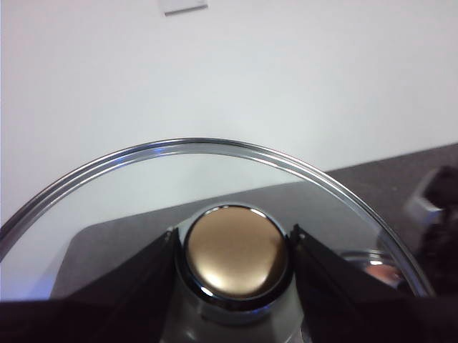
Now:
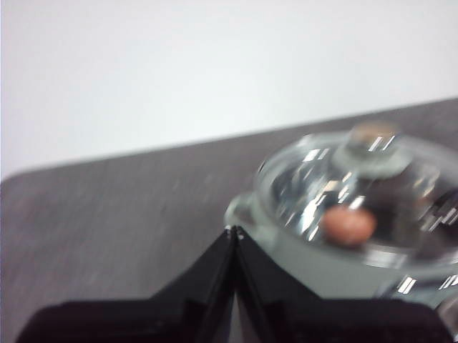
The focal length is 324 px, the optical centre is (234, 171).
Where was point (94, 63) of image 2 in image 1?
hidden
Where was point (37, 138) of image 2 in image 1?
[102, 207]
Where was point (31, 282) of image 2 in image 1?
out of view
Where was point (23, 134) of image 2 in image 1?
[90, 204]
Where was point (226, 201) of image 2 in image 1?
hidden
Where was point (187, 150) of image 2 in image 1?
hidden
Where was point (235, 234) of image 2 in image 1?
on the gripper
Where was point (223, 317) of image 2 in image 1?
on the gripper
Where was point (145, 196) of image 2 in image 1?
hidden
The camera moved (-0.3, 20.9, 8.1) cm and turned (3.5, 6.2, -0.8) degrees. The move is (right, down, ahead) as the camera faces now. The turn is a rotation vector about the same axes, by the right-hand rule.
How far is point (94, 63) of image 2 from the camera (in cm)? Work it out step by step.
Same point in image 1: hidden, so can't triangulate
Estimated depth ≈ 68.1 cm
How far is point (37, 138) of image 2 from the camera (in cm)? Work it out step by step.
Same point in image 1: (102, 207)
Lens distortion: small
Without the rotation = (102, 207) rotated by (-3.5, -6.2, 0.8) degrees = (57, 227)
Parallax in y = 227 - 138 = 89 px
Pixels from centre = 227 - 171 = 56 px
Depth = (focal length * move down - pixels from centre * move ahead) / parallax = (324 * 20.9 - 56 * 8.1) / 89 = (6771.6 - 453.6) / 89 = 6318 / 89 = 71.0 cm
